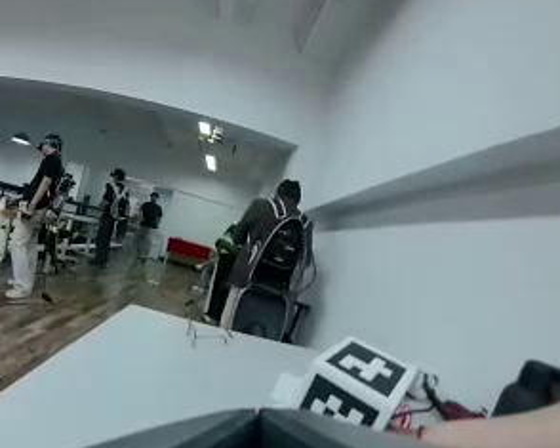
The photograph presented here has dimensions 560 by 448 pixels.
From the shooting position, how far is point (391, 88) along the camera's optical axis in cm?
150.8

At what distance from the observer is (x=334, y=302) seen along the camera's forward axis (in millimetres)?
1728

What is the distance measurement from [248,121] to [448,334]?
2.35 meters

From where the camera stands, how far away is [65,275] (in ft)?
9.86

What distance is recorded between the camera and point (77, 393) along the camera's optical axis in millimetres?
301

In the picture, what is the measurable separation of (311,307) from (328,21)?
2.38 meters

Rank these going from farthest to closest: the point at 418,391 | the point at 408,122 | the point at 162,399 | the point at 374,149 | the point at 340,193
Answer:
the point at 340,193
the point at 374,149
the point at 408,122
the point at 418,391
the point at 162,399

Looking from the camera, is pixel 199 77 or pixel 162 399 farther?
pixel 199 77

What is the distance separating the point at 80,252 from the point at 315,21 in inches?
190.00

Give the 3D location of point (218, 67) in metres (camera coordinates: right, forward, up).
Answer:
(-0.558, 2.593, 1.504)

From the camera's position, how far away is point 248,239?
68.77 inches

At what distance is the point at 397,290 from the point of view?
1211mm

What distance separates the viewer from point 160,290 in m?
3.69

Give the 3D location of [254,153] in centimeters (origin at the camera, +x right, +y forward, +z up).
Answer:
(-41.4, 477.6, 117.9)

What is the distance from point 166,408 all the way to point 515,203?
3.457ft

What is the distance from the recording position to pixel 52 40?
225.8cm

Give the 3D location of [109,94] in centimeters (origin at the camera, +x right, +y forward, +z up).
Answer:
(-159.0, 242.5, 129.7)

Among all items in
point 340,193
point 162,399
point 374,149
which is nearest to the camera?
point 162,399

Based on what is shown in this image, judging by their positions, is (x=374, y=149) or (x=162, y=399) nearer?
(x=162, y=399)

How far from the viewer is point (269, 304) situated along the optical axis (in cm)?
160.2

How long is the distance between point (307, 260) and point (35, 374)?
1.53 meters

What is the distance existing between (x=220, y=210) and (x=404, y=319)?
3977mm
